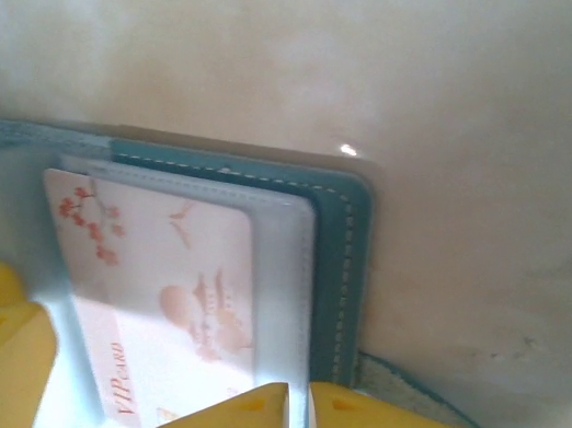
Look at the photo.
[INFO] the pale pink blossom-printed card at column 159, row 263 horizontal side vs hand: left
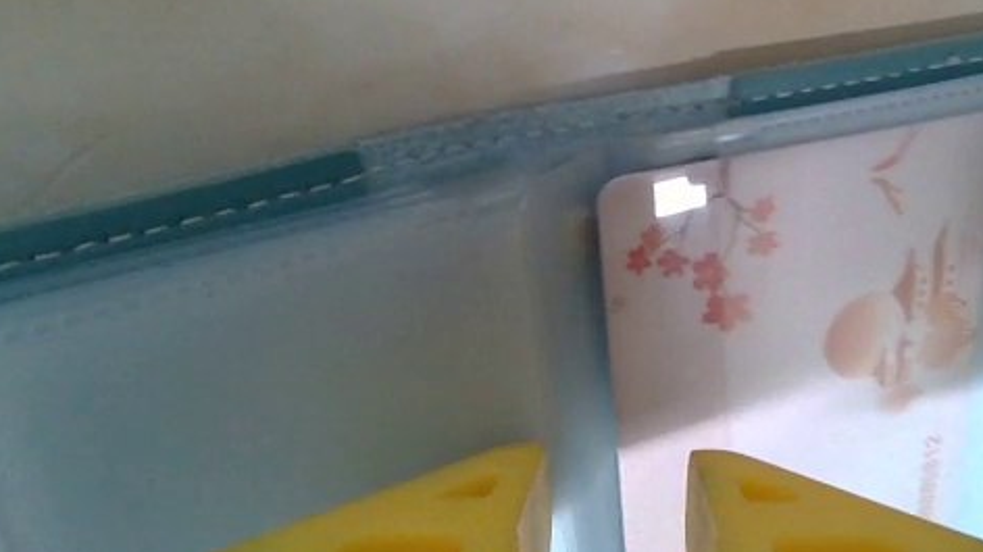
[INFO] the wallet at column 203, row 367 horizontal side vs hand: left
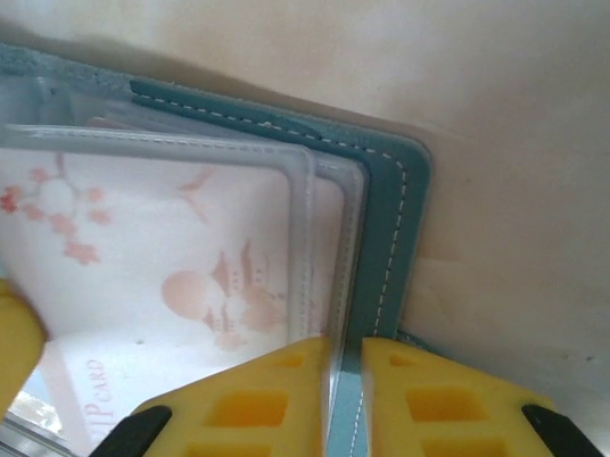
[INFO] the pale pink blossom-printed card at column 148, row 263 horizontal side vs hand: left
